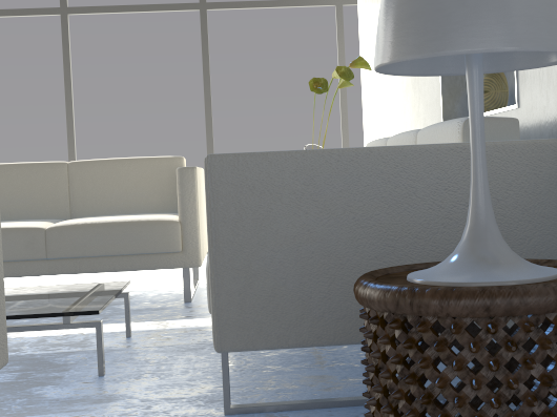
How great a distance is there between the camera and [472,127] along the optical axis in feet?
5.22

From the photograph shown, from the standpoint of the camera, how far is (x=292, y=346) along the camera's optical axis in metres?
2.07

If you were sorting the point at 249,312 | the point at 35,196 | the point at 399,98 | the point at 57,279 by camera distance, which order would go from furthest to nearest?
1. the point at 57,279
2. the point at 35,196
3. the point at 399,98
4. the point at 249,312

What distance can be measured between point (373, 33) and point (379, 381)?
3680 mm

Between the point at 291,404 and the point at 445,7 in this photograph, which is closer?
the point at 445,7

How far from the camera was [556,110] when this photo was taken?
217 cm

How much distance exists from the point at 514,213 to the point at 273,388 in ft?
2.48

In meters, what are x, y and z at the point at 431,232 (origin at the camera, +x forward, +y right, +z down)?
(2.07, 0.34, 0.05)

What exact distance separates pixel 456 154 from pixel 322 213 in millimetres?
329

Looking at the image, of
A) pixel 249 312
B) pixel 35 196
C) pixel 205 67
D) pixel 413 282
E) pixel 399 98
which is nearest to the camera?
pixel 413 282

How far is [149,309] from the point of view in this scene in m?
3.93

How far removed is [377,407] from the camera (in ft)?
5.12

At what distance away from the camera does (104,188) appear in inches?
182

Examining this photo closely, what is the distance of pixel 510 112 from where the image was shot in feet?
8.37

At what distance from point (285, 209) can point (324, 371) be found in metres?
0.65

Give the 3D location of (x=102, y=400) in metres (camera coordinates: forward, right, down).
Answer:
(2.33, -0.43, 0.48)

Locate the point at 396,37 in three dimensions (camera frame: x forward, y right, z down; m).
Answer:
(1.51, 0.19, -0.28)

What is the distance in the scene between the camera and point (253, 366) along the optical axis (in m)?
2.65

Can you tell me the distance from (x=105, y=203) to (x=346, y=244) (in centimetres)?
276

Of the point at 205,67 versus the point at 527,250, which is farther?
the point at 205,67

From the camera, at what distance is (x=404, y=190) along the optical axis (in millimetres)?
2067

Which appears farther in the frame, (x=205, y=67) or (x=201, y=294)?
(x=205, y=67)

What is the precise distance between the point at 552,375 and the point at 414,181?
0.74m
